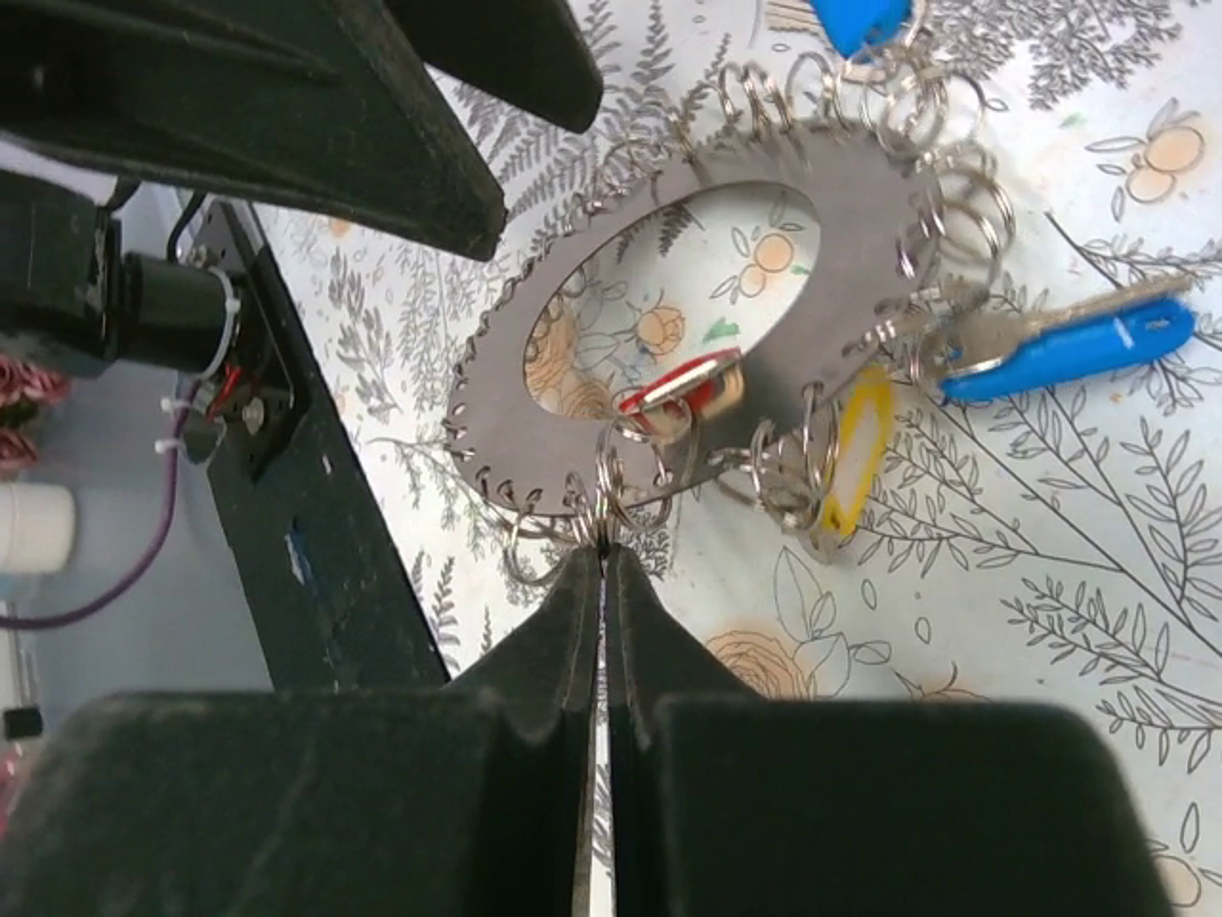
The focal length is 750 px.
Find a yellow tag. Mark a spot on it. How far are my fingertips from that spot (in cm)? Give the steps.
Where the fingertips would meet: at (604, 563), depth: about 14.9 cm
Yellow tag: at (867, 421), depth: about 19.0 cm
Ahead = object depth - fingertip depth = 19.0 - 14.9 = 4.1 cm
Right of the fingertips: about 6.6 cm
Down from the fingertips: about -3.1 cm
Total distance = sqrt(ahead^2 + right^2 + down^2) = sqrt(4.1^2 + 6.6^2 + (-3.1)^2) = 8.4 cm
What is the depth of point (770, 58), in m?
0.23
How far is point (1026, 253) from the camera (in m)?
0.17
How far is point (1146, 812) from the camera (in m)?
0.15
